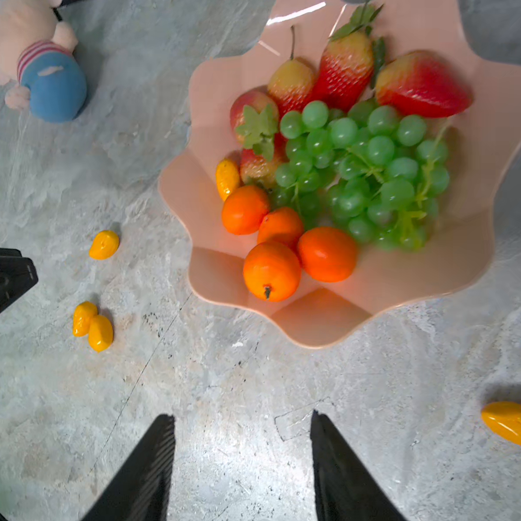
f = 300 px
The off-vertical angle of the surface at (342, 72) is 44°.
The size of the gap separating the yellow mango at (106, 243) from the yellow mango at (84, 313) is 5 cm.
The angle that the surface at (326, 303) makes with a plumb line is 40°.
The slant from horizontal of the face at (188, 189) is 47°.
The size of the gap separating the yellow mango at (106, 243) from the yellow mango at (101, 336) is 6 cm.
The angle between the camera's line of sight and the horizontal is 68°.
